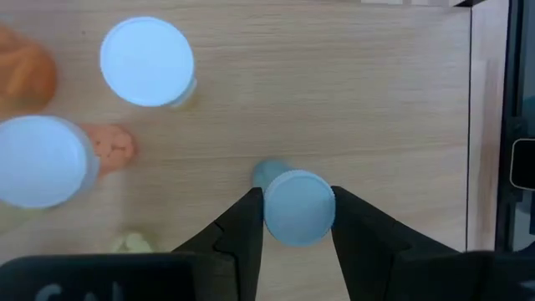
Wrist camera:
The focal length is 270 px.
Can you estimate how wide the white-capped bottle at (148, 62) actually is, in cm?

2.6 cm

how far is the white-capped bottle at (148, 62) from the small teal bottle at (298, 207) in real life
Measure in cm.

6.5 cm

